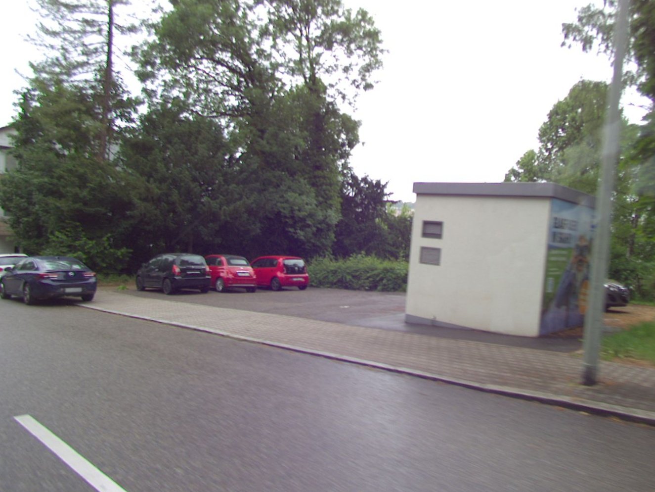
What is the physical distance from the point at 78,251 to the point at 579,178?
22895 mm

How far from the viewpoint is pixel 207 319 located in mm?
12429

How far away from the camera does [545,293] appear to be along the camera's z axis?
8.62 meters

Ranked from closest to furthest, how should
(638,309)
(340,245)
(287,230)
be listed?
(638,309), (287,230), (340,245)

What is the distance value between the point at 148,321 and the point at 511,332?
27.9ft

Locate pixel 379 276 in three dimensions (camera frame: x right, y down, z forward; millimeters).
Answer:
(2449, 1379, 22912)

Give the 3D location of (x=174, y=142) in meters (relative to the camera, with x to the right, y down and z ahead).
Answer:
(-7.15, -4.72, 23.77)

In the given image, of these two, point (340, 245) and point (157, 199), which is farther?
point (340, 245)

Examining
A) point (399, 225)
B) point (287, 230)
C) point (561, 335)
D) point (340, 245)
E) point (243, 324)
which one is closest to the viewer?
point (561, 335)

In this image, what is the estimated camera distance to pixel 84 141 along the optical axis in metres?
32.5

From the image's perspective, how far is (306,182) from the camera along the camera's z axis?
102 ft

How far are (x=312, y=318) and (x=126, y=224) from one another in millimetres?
14764

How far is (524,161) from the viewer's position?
4270 cm

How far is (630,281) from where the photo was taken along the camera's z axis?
18.3 m

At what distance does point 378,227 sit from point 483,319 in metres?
28.2

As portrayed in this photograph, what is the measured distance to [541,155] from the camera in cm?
4210

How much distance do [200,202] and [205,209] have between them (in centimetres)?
172

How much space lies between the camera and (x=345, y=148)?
3712 cm

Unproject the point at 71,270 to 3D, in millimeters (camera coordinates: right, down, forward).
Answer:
(-7915, 722, 15972)

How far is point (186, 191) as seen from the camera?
899 inches

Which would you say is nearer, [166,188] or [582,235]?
[582,235]

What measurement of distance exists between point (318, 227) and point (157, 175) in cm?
1051

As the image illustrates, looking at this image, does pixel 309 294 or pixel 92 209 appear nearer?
pixel 309 294
